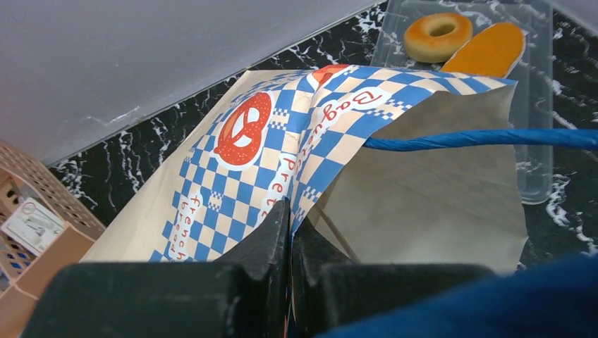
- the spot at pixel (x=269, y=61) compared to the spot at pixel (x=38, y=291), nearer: the spot at pixel (x=38, y=291)
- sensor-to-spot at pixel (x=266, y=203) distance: 6.0in
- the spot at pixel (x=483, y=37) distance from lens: 16.8in
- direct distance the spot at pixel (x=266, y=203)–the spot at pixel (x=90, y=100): 19.3in
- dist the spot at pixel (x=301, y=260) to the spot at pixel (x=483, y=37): 19.1in
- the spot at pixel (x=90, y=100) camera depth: 19.6in
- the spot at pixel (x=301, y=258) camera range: 3.2in
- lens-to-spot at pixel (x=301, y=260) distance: 3.2in
